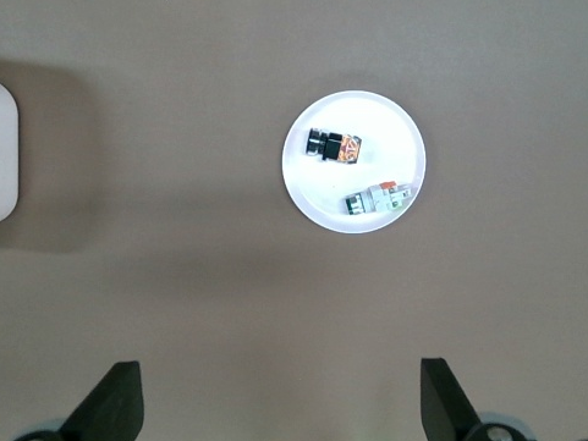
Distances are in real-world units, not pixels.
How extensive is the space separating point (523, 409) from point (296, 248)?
40.6cm

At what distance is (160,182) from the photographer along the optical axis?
652 millimetres

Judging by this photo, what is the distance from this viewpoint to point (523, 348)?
0.66 metres

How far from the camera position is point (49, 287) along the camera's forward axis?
70.1 centimetres

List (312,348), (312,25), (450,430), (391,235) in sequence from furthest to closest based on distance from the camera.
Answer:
1. (312,348)
2. (391,235)
3. (312,25)
4. (450,430)

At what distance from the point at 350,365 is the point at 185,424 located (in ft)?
0.88

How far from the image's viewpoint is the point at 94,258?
685 millimetres

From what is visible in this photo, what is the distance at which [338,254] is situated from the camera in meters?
0.65

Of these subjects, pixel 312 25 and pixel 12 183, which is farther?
pixel 12 183

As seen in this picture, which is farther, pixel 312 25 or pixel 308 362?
pixel 308 362

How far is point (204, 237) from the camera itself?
0.66 metres

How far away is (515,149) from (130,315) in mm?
582

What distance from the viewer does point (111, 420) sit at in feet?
0.43

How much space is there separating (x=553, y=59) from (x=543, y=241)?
0.24 m

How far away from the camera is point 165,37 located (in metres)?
0.61

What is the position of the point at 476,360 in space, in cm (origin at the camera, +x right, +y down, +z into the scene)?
(25.9, 20.0, 67.2)

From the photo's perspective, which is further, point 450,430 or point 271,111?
point 271,111

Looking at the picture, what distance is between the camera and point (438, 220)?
2.074ft

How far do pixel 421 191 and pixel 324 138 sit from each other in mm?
147

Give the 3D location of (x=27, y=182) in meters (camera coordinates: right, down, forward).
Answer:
(-0.371, -0.053, 0.667)

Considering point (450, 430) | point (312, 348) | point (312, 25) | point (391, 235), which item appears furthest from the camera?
point (312, 348)

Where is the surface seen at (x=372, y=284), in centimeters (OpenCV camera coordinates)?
(10.9, 8.8, 65.9)

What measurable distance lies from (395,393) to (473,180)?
328 mm
